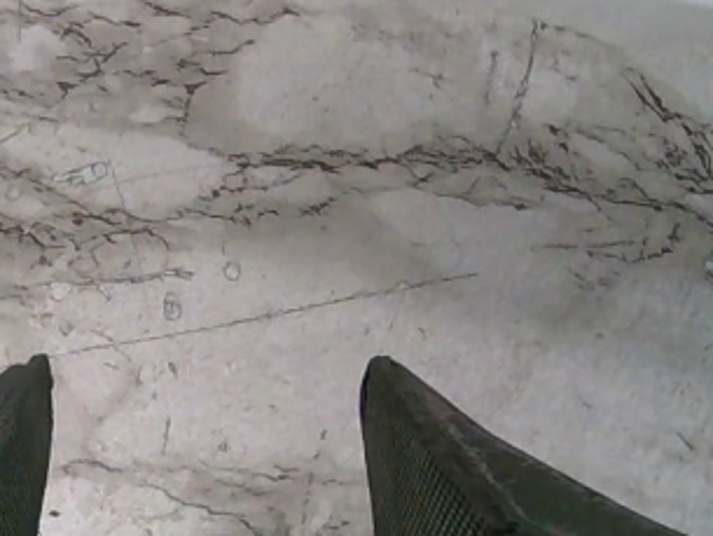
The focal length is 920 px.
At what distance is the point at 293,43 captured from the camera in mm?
296

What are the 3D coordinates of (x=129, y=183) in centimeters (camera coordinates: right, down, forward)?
(-7.2, -2.7, 28.6)

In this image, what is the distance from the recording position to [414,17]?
29.9cm

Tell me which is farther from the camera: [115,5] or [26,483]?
[115,5]

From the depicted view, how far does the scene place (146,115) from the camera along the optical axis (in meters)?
0.289

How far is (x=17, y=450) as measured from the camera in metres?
0.121

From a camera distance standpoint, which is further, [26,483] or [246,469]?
[246,469]

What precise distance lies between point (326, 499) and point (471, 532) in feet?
0.648

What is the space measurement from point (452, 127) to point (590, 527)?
221 millimetres

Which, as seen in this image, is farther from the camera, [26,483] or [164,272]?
[164,272]

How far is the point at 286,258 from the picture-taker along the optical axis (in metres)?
0.287

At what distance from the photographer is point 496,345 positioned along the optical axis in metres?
0.289

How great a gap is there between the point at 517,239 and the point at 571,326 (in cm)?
3.1

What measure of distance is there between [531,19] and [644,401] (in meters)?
0.123

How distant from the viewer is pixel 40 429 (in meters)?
0.139

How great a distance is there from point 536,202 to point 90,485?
0.163 meters

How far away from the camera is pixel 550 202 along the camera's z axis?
29.5cm

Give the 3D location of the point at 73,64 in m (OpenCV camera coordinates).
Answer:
(-0.092, -0.066, 0.290)

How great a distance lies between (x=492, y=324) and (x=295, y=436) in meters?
0.069

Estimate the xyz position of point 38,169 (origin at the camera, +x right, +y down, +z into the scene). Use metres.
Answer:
(-0.102, -0.032, 0.285)

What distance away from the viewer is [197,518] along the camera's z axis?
0.276 m
